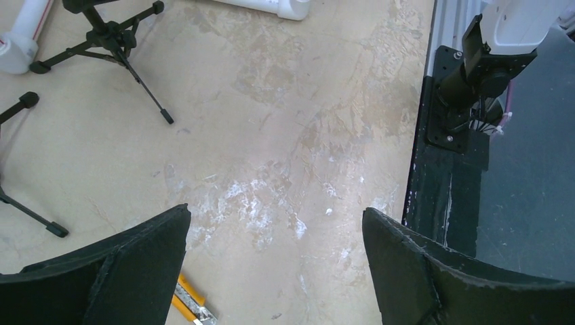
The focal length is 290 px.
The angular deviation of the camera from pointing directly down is 20 degrees.
